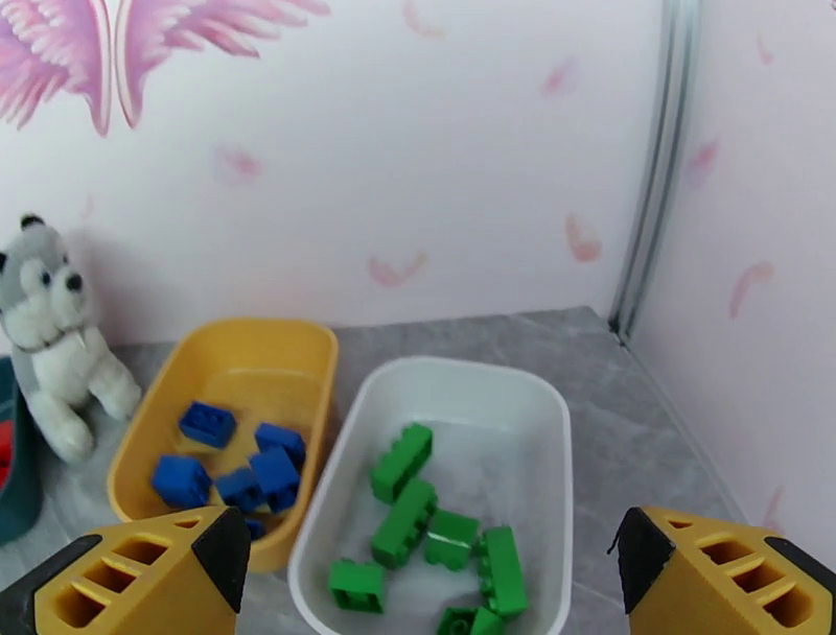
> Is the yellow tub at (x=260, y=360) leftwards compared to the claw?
Yes.
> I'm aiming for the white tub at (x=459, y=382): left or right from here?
Right.
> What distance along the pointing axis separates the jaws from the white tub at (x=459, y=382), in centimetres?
25.1 centimetres.
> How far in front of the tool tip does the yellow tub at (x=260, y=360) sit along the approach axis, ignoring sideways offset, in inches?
12.0 inches.
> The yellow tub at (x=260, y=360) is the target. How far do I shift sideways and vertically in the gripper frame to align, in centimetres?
17.5 centimetres to the left / 14.8 centimetres down.
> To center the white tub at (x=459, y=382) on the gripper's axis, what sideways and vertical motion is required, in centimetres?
2.4 centimetres to the right / 13.3 centimetres down.
